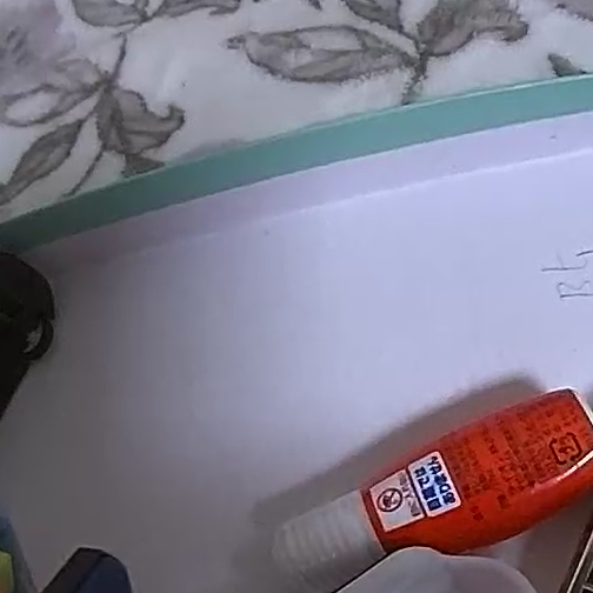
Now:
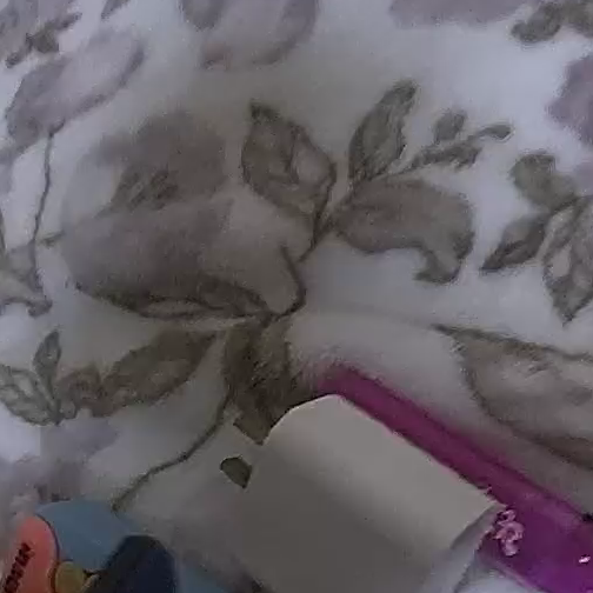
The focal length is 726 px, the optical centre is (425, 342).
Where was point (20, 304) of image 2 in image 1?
out of view
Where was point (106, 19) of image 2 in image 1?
out of view
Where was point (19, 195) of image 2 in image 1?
out of view
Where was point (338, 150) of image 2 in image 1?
out of view
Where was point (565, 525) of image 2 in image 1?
out of view
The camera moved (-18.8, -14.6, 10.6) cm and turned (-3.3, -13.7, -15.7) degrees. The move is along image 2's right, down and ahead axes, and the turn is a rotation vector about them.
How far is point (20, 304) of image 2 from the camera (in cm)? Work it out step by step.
In image 1: out of view, so can't triangulate
Estimated depth ≈ 20.2 cm
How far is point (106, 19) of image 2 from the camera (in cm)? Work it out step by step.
In image 1: out of view, so can't triangulate
Estimated depth ≈ 24.2 cm
